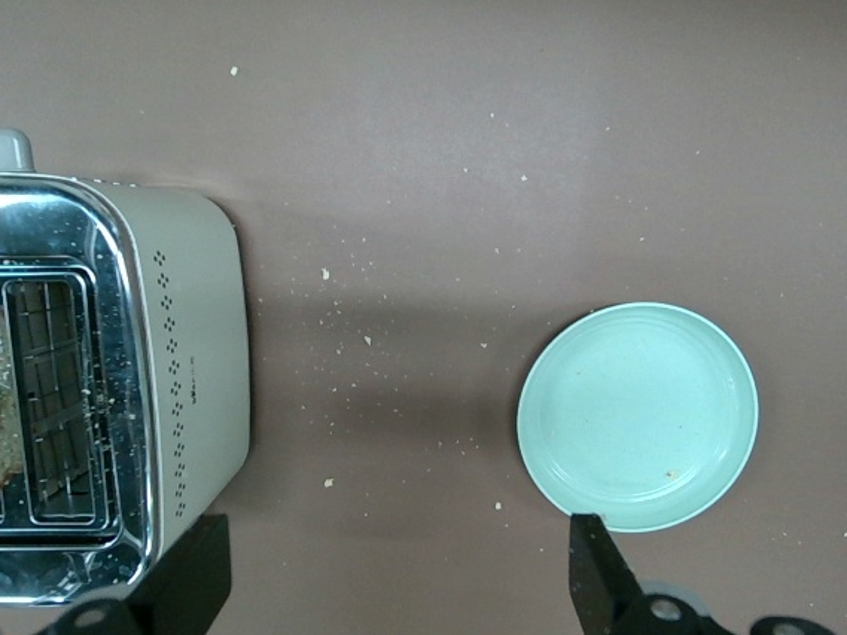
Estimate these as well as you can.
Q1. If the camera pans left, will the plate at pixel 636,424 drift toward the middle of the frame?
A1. no

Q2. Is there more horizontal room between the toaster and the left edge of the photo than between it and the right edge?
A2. no

